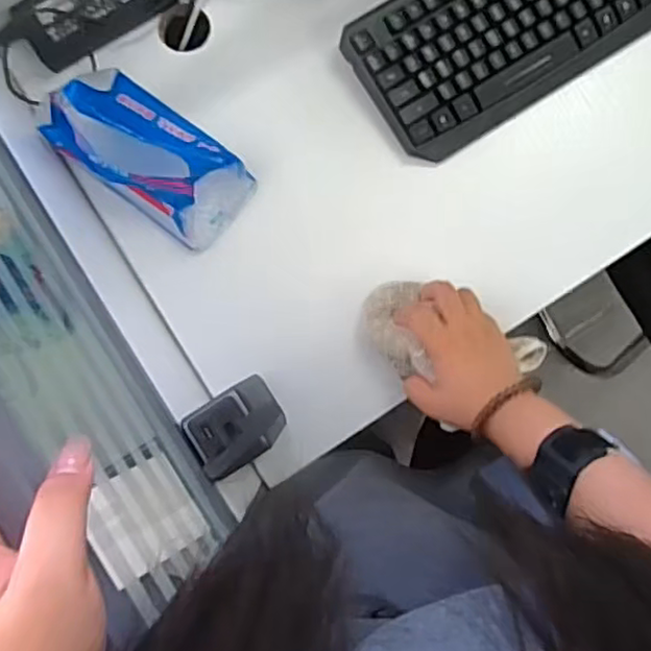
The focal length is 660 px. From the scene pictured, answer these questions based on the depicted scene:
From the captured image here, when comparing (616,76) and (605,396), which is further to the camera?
(605,396)

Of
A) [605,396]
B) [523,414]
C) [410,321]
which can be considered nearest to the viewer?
[523,414]

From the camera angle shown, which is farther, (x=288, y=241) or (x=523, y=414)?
(x=288, y=241)

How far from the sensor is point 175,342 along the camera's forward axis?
2.080 feet

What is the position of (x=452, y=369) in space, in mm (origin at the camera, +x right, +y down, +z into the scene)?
(104, 34, 538)

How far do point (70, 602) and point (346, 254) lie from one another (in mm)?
418

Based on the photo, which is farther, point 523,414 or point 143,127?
point 143,127

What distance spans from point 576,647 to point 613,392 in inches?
52.19

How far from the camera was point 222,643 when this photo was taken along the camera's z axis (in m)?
0.260

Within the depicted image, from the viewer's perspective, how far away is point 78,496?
284 mm

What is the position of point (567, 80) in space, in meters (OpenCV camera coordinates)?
(0.237, -0.241, 0.609)

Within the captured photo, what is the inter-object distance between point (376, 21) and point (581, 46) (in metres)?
0.200

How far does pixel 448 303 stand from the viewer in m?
0.562

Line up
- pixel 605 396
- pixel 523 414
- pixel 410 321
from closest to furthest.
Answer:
pixel 523 414 < pixel 410 321 < pixel 605 396

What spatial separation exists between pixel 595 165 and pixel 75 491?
0.530 metres

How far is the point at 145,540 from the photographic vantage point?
52.7 cm

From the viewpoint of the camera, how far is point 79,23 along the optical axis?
1.988 feet

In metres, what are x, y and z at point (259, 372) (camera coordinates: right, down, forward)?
(-0.060, 0.041, 0.630)

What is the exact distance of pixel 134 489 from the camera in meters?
0.543

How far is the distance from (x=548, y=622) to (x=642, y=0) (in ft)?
1.937

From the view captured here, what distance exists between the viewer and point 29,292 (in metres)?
0.570

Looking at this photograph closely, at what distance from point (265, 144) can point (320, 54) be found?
105 millimetres

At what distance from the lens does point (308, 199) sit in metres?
0.623
